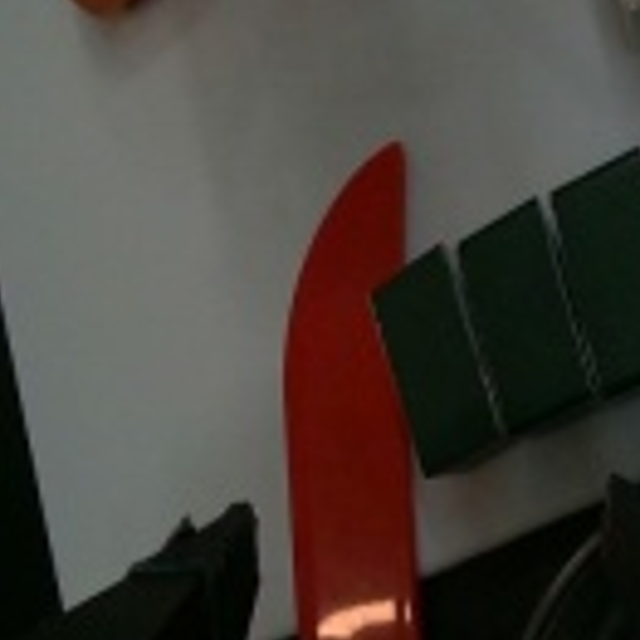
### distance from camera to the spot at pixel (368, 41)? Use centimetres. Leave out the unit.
22.4

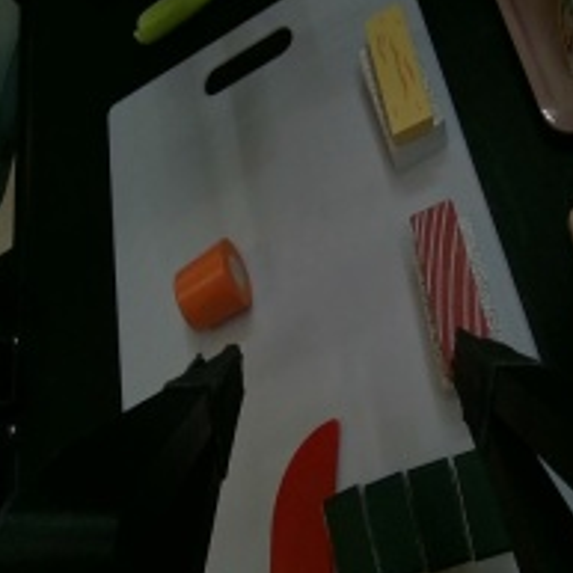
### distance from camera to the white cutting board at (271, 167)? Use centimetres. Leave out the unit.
33.9

